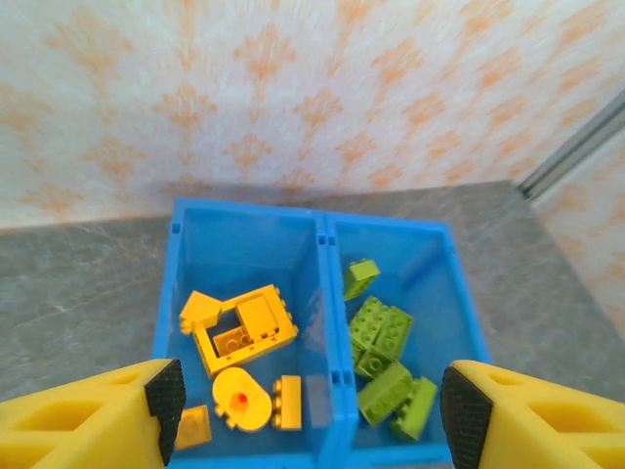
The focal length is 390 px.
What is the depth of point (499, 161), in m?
0.643
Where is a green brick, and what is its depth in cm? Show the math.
Location: (406, 427)
Endpoints: (400, 439), (429, 381)
Size in the image = √((429 − 400)² + (439 − 381)²) = 65 px
Actual size ≈ 6.7 cm
Depth = focal length × actual size / size in the image = 390 × 6.7 / 65 = 40.2 cm
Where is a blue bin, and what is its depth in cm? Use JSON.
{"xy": [229, 249], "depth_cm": 43.5}
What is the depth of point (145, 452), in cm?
7.4
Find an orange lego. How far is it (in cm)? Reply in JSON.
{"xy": [193, 427], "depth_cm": 35.5}
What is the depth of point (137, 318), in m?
0.413
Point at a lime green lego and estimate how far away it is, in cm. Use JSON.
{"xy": [358, 276], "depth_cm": 43.2}
